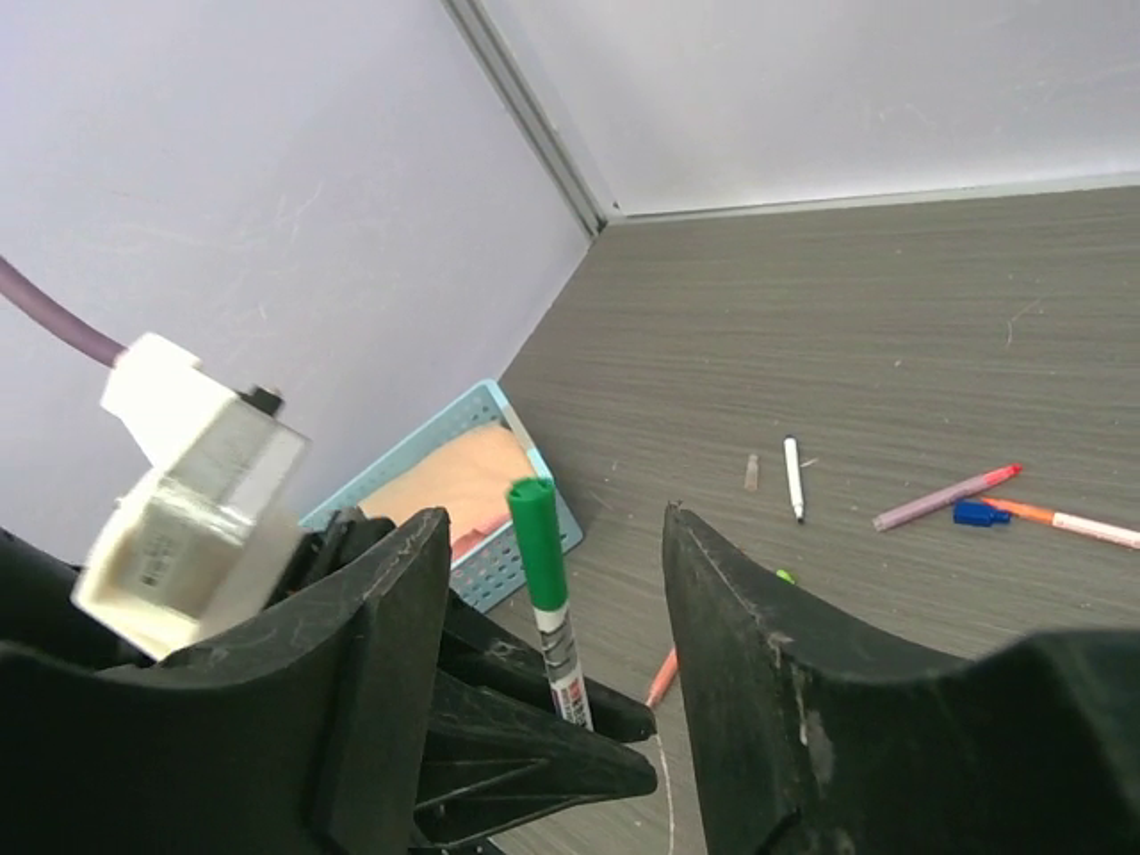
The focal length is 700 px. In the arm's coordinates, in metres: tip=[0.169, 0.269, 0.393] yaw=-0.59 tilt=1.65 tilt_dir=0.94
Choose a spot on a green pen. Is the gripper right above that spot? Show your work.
Green pen: at (531, 494)
Where the gripper would land: below the image
Error right in the image ≈ -0.013 m
Error up in the image ≈ 0.021 m
Image right, in the arm's axes = (cos(yaw), sin(yaw)) = (cos(-0.59), sin(-0.59)) = (0.831, -0.556)
Image up, in the arm's axes = (-sin(yaw), cos(yaw)) = (0.556, 0.831)
Move = error right × image right + error up × image up = -0.013 × (0.831, -0.556) + 0.021 × (0.556, 0.831) = (0.001, 0.025) m
Goal = tip + move = (0.169, 0.269) + (0.001, 0.025) = (0.170, 0.294) m
Length of the move = √(0.001² + 0.025²) = 0.025 m
Lined up (within 0.02 m)? 0.025 ≥ 0.02, so no
